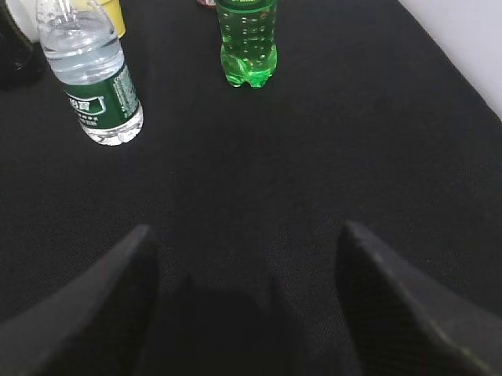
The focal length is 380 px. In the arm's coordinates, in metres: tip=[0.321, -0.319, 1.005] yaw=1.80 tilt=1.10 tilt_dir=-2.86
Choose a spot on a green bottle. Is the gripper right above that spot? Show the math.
Green bottle: pixel (249, 43)
Going straight down, the gripper lands at: (267, 361)
Offset right in the image ≈ -0.004 m
Offset up in the image ≈ 0.259 m
Image right, in the arm's axes = (cos(yaw), sin(yaw)) = (cos(1.80), sin(1.80)) = (-0.227, 0.974)
Image up, in the arm's axes = (-sin(yaw), cos(yaw)) = (-0.974, -0.227)
Move = offset right · image right + offset up · image up = -0.004 · (-0.227, 0.974) + 0.259 · (-0.974, -0.227) = (-0.251, -0.063) m
Goal = tip + move = (0.321, -0.319) + (-0.251, -0.063) = (0.070, -0.382) m
Length of the move = √((-0.251)² + (-0.063)²) = 0.259 m
Lined up (within 0.02 m)? 0.259 ≥ 0.02, so no
